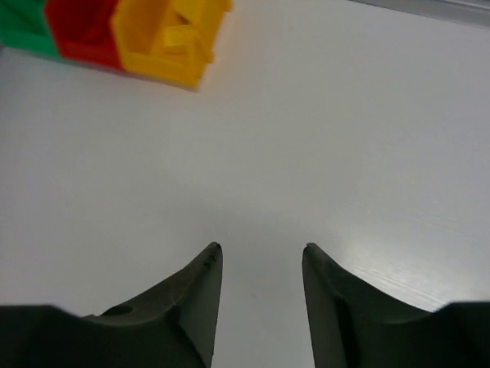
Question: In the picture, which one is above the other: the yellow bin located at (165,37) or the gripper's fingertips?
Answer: the yellow bin located at (165,37)

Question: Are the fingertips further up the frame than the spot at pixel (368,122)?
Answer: no

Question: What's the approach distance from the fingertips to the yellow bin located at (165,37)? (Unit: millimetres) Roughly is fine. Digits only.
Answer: 411

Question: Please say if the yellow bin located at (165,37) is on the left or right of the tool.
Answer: left

